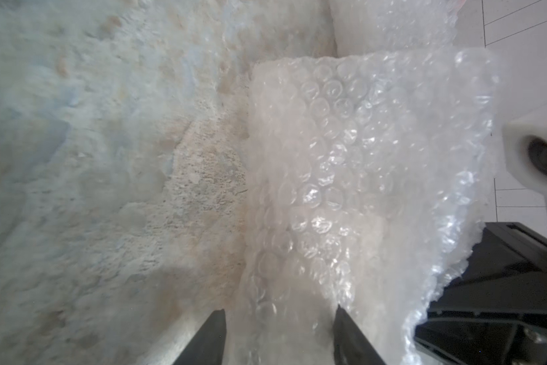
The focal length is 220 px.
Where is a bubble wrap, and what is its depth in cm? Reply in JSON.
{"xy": [386, 15], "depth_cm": 14.6}
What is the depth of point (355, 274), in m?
0.10
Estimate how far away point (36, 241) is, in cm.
7.1
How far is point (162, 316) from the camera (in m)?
0.09
